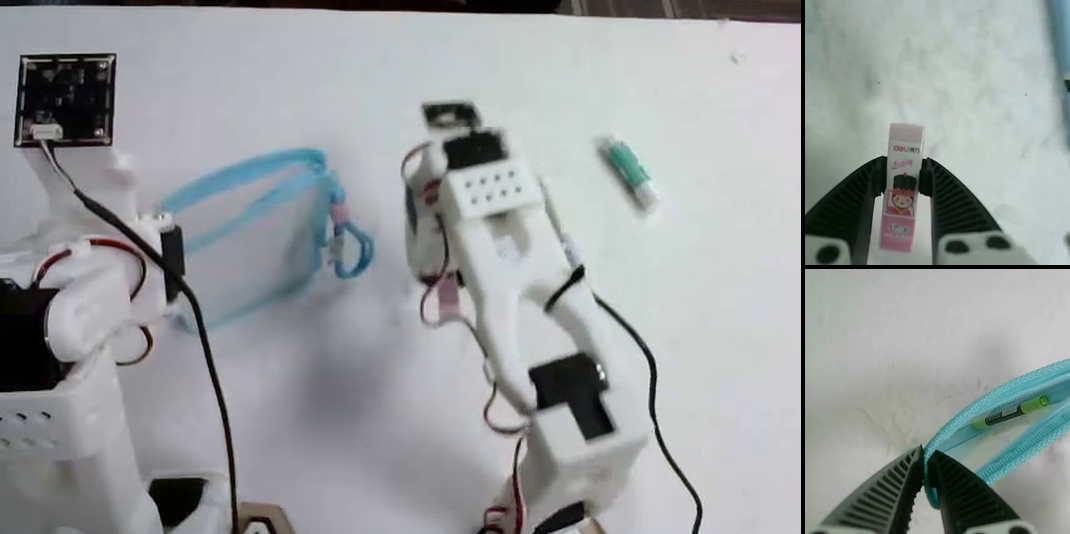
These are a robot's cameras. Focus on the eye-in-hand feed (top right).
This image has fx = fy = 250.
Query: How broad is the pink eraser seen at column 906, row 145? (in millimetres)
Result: around 17 mm
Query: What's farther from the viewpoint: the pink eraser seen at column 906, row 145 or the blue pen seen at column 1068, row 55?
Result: the blue pen
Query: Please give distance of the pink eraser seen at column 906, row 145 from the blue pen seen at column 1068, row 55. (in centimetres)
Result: around 11.8 cm
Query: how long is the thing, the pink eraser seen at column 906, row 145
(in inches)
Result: around 2.8 in
